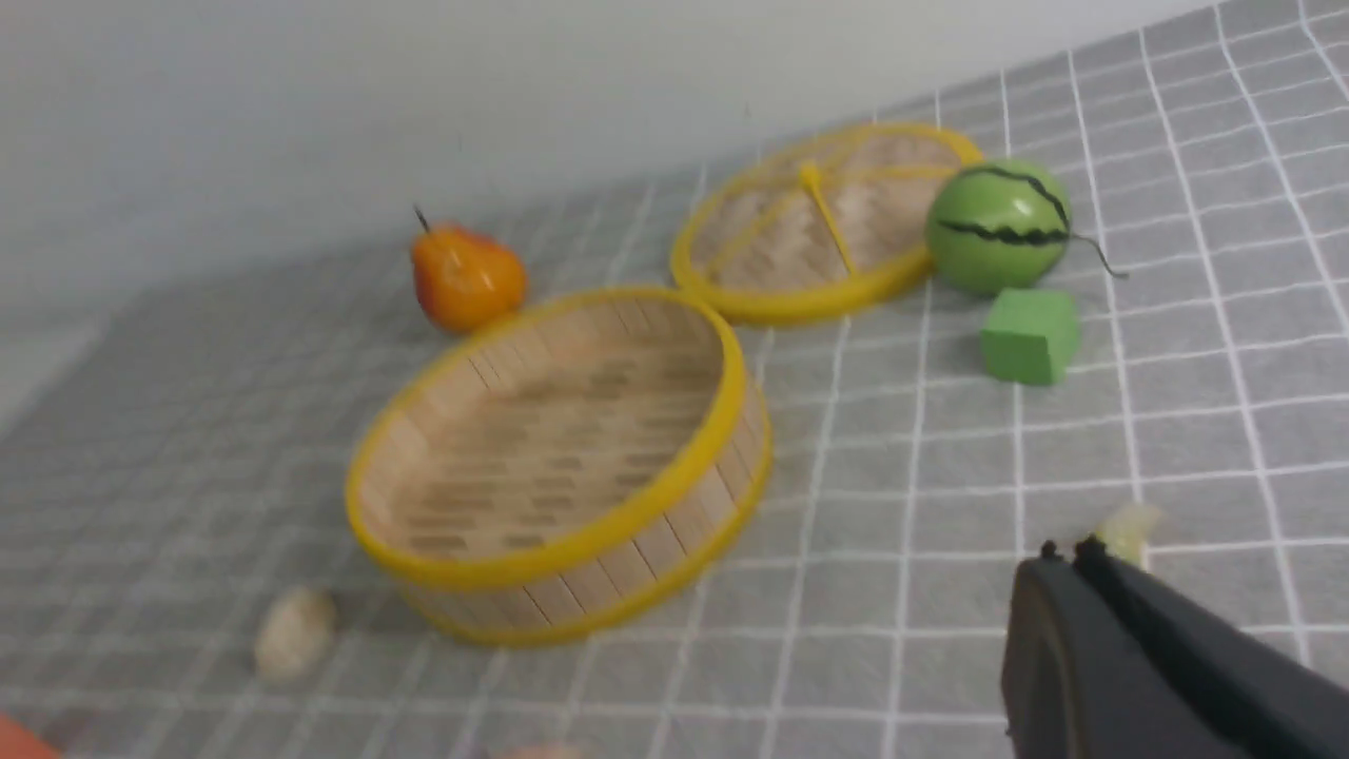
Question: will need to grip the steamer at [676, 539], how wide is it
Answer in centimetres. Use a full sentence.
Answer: The real-world width of the steamer at [676, 539] is close to 20.0 centimetres.

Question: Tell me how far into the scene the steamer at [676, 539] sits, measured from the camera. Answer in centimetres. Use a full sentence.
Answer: The camera sees the steamer at [676, 539] at a depth of 44.8 centimetres.

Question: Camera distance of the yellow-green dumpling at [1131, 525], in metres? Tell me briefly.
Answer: The depth of the yellow-green dumpling at [1131, 525] is 0.403 metres.

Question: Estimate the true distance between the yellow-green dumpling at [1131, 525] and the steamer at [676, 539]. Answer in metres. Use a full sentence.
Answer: The real-world distance between the yellow-green dumpling at [1131, 525] and the steamer at [676, 539] is approximately 0.197 metres.

